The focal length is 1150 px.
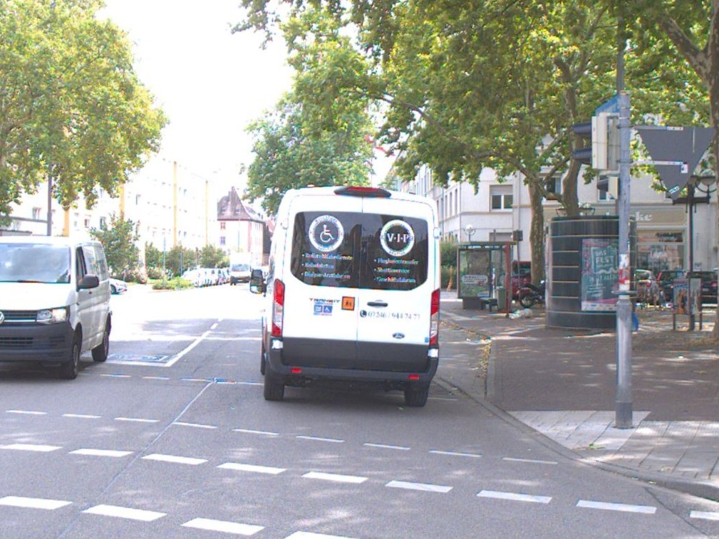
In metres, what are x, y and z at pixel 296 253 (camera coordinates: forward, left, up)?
(12.74, 0.71, 0.16)

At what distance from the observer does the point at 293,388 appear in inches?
539

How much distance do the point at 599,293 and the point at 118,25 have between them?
30462 millimetres

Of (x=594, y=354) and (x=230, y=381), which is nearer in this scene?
(x=230, y=381)

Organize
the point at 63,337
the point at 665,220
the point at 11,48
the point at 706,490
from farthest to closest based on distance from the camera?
the point at 665,220 → the point at 11,48 → the point at 63,337 → the point at 706,490

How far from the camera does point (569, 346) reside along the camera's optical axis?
23687 mm

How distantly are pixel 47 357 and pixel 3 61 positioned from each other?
4058cm

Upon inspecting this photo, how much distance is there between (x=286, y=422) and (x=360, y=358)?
1139 mm

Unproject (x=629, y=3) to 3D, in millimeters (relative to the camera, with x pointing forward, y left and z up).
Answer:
(24998, -5776, 5444)

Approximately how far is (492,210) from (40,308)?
62.5 meters

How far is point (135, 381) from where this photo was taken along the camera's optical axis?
51.5 ft

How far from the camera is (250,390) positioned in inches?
587

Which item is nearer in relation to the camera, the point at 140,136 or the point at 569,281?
the point at 569,281

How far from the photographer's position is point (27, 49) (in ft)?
164

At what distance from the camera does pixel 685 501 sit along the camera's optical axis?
27.5 feet

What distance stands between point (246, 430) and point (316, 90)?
25.4 metres

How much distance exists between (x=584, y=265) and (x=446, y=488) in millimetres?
21137

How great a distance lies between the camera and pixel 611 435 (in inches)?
461

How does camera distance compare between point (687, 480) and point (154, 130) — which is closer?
point (687, 480)

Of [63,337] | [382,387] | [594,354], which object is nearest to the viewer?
[382,387]

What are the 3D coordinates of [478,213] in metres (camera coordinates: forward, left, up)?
(76.61, -7.82, 3.50)

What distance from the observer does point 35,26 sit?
4971 cm

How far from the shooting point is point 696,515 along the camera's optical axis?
787 centimetres
